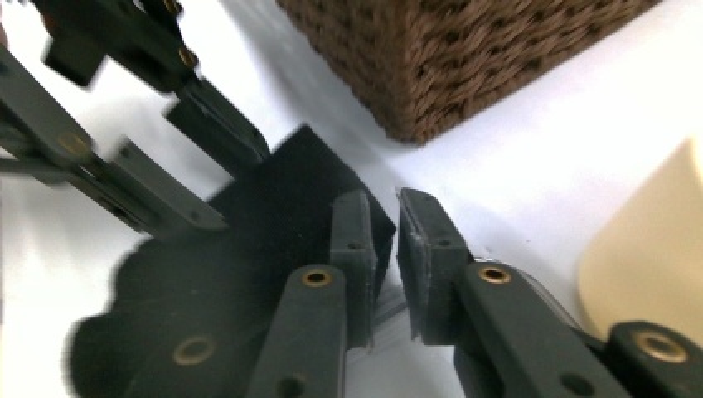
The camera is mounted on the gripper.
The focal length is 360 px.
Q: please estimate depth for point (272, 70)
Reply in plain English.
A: By my estimate, point (272, 70) is 206 mm from the camera.
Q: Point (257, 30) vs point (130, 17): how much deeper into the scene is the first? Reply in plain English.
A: Behind point (130, 17), at a greater camera distance, sits point (257, 30), by 105 mm.
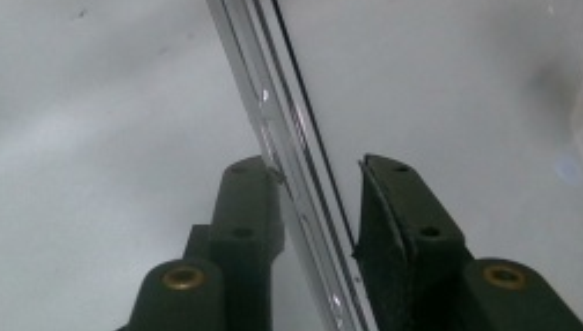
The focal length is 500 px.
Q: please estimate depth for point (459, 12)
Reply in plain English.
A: By my estimate, point (459, 12) is 196 mm from the camera.
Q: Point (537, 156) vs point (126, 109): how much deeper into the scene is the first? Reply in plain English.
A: Behind point (126, 109), at a greater camera distance, sits point (537, 156), by 67 mm.
